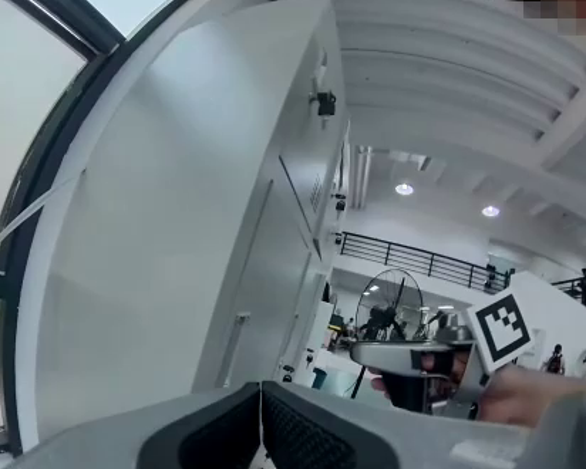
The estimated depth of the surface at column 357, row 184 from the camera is 6089 millimetres.
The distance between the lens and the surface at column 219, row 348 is 178 millimetres.
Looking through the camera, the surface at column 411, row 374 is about 173 millimetres away.
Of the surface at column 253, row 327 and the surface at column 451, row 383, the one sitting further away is the surface at column 253, row 327.
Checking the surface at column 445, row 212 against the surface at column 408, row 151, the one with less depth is the surface at column 408, row 151.
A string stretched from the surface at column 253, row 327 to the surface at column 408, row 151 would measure 1947 millimetres.
